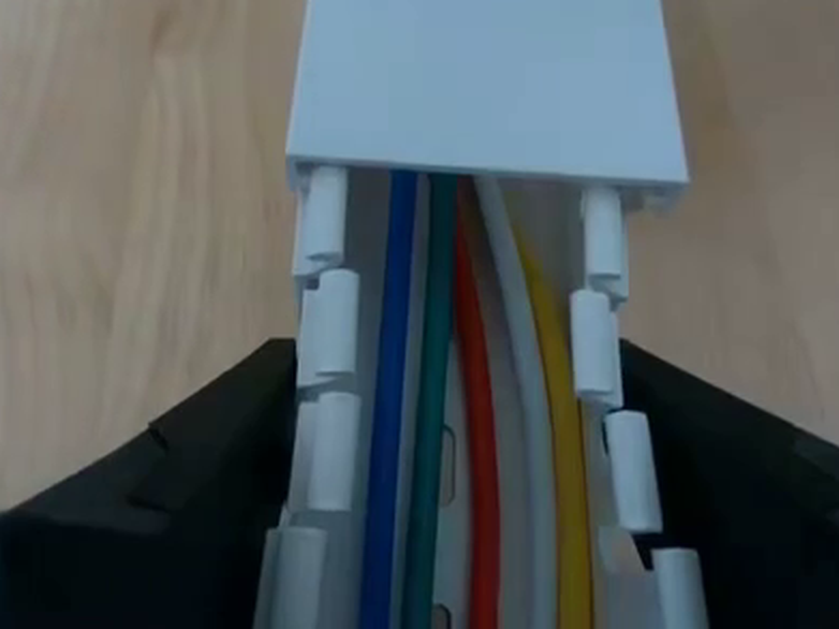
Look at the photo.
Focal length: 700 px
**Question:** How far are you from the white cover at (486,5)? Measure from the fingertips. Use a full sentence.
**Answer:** Measured from the fingertips, the white cover at (486,5) is 54 millimetres away.

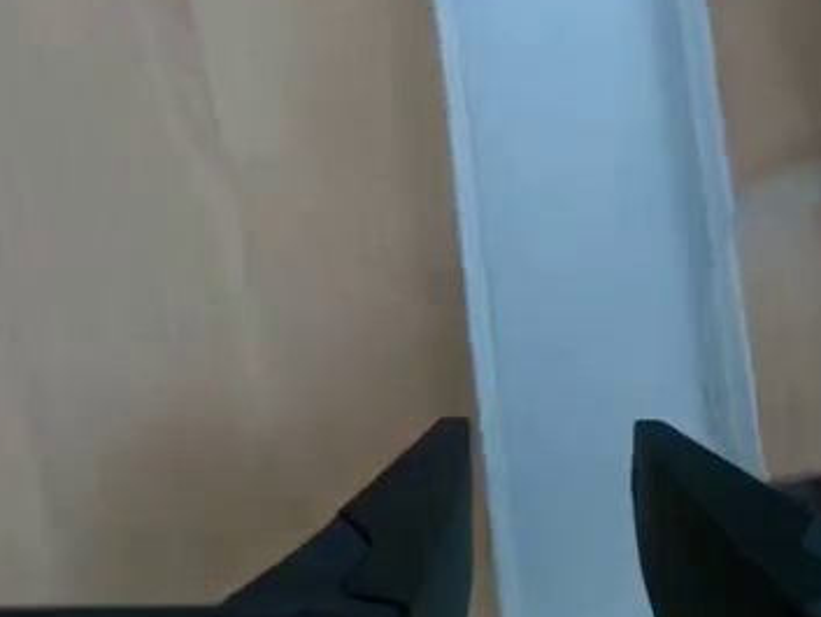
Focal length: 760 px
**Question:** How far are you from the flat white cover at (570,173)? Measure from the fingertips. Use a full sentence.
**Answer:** Measured from the fingertips, the flat white cover is 64 millimetres away.

